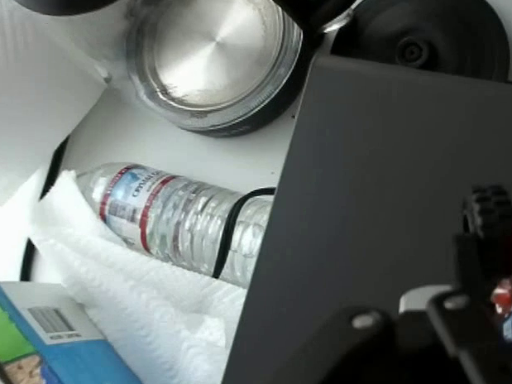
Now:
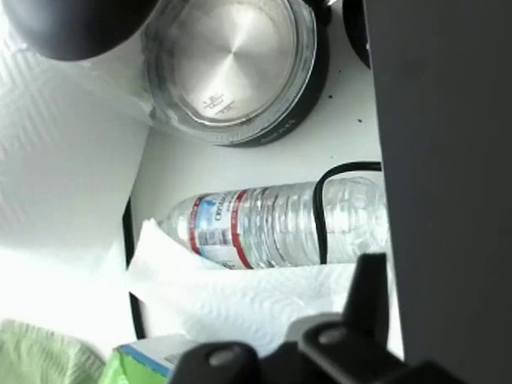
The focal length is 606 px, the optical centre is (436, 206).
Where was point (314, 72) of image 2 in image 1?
[283, 90]
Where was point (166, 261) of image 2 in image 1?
[70, 215]
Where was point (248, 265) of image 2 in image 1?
[147, 249]
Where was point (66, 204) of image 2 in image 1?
out of view
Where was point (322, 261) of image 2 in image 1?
[215, 275]
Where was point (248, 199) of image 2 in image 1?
[171, 187]
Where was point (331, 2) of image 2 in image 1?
[327, 29]
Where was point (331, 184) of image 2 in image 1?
[254, 203]
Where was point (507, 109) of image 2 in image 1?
[395, 227]
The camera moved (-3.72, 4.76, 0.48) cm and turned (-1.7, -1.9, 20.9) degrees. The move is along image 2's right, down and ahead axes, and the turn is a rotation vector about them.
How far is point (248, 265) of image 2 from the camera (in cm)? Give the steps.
In image 1: (147, 249)
Lens distortion: small
Without the rotation = (147, 249) rotated by (1.7, 1.9, -20.9) degrees = (202, 326)
Disparity in y = 326 − 265 = 61 px
Pixels from centre = 326 − 206 = 120 px
Depth = (focal length × move down − pixels from centre × move ahead) / disparity = (606 × 4.76 − 120 × 0.48) / 61 = (2884.56 − 57.6) / 61 = 2826.96 / 61 = 46.3 cm
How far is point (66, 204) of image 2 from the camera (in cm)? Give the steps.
In image 1: out of view, so can't triangulate
Estimated depth ≈ 48.7 cm
